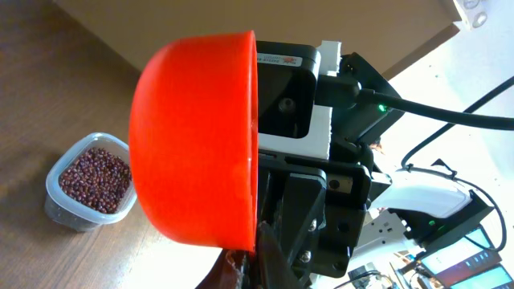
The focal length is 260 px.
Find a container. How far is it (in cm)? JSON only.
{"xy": [72, 213], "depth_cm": 34.0}
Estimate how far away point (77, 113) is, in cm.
52.7
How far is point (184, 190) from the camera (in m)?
0.07
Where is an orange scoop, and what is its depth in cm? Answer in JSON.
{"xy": [193, 116], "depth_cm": 6.6}
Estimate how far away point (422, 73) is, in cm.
191.6
